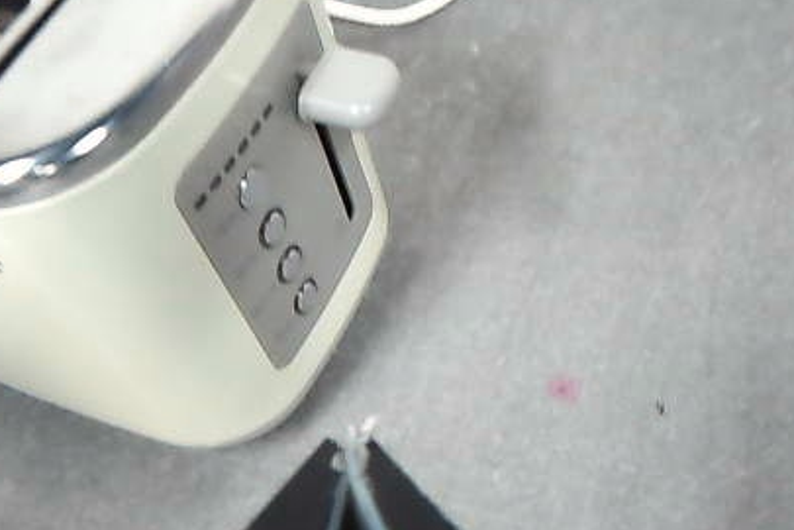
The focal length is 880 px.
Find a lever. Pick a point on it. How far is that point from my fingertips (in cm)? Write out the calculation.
Where the fingertips would meet: pixel (363, 454), depth ≈ 13.4 cm
Lever: pixel (346, 87), depth ≈ 28.0 cm
Ahead = object depth - fingertip depth = 28.0 - 13.4 = 14.6 cm
Right of the fingertips ≈ -0.6 cm
Down from the fingertips ≈ -8.8 cm
Straight-line distance = sqrt(ahead^2 + right^2 + down^2) = sqrt(14.6^2 + (-0.6)^2 + (-8.8)^2) = 17.1 cm
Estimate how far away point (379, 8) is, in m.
0.505
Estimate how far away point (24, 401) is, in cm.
41.0
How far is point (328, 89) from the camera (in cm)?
28.0
